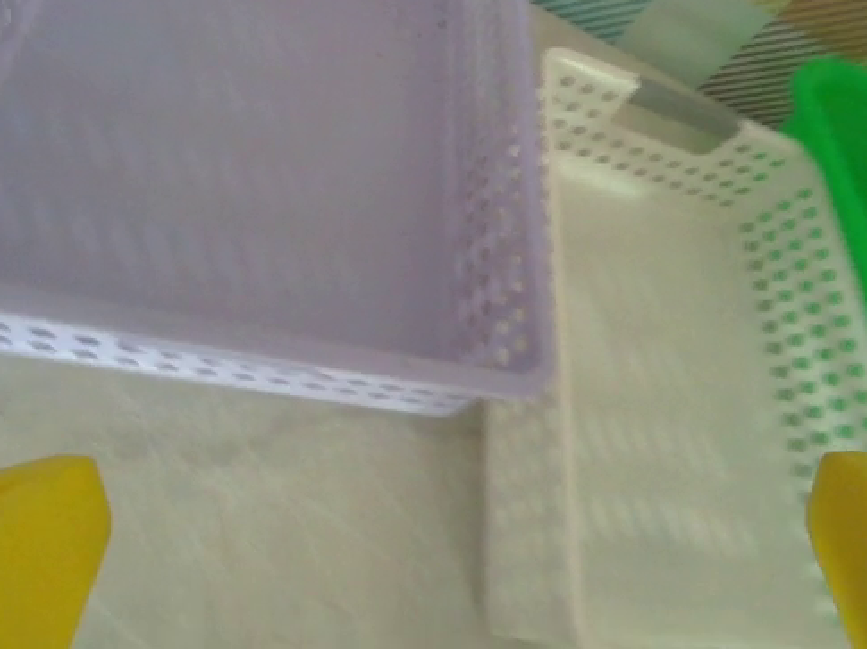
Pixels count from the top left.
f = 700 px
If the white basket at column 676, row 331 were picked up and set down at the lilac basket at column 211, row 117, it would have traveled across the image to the left.
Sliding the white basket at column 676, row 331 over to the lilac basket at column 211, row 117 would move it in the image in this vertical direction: up.
